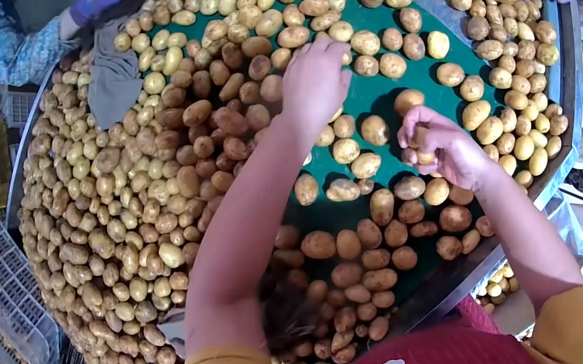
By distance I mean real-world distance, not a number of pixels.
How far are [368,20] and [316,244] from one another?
1.264 ft

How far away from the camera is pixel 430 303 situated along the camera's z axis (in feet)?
1.41

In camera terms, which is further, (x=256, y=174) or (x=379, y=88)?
(x=379, y=88)

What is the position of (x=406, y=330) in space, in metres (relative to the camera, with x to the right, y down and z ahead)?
(0.174, 0.242, 0.385)

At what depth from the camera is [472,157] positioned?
0.28 metres

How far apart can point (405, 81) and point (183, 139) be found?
1.254ft

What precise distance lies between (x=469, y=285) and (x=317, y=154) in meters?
0.32

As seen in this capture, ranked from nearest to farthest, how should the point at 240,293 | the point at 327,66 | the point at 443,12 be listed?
the point at 240,293
the point at 327,66
the point at 443,12

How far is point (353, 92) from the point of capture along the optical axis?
17.39 inches

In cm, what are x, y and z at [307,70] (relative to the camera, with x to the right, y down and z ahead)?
(1.4, -13.3, 32.1)

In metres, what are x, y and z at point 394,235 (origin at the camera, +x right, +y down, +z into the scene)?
(0.158, 0.083, 0.416)

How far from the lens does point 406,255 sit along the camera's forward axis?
0.42 m

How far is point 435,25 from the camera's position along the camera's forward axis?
400mm

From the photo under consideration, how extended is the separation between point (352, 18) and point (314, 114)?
245 millimetres

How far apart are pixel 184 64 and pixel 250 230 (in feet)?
1.12

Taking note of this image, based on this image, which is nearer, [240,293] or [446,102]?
[240,293]

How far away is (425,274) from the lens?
44.3 centimetres

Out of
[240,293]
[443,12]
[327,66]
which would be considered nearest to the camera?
[240,293]

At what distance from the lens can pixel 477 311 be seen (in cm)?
42.7

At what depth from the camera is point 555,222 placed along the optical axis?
47.8 cm

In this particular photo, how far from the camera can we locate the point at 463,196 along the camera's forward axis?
0.38 meters

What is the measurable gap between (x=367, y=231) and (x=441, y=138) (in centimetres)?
18.8

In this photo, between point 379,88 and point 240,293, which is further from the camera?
point 379,88
